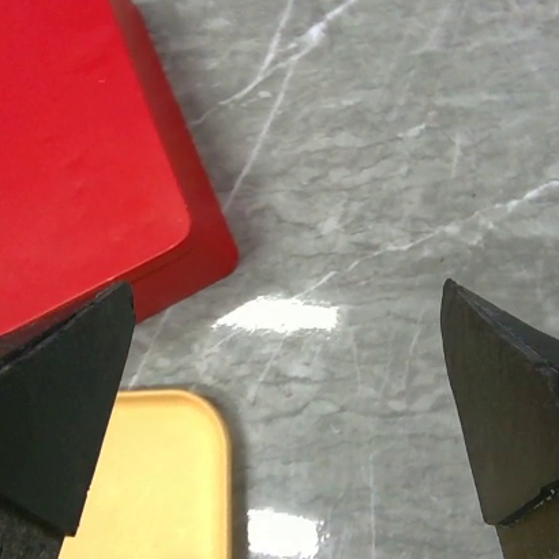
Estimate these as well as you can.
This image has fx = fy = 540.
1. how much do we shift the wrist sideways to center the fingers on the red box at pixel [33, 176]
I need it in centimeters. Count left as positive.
+14.8
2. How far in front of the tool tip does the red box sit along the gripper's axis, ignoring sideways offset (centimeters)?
13.5
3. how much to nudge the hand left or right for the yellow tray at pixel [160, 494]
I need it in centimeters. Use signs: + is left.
+7.5
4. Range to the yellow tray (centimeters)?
30.0
